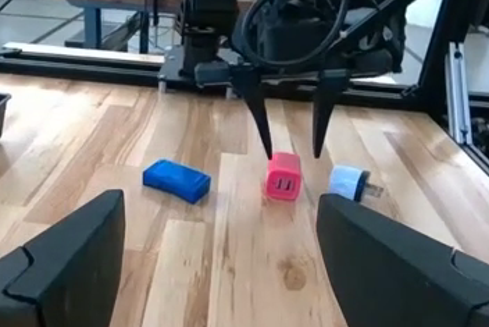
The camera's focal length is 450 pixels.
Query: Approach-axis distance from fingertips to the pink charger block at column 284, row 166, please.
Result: 12.4 inches
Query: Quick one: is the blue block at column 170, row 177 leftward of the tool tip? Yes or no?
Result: yes
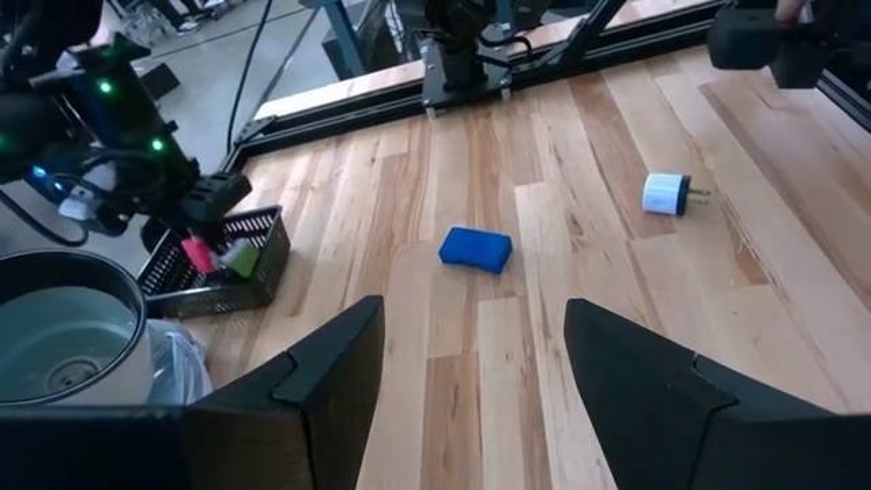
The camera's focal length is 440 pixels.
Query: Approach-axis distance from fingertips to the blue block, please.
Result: 11.4 inches
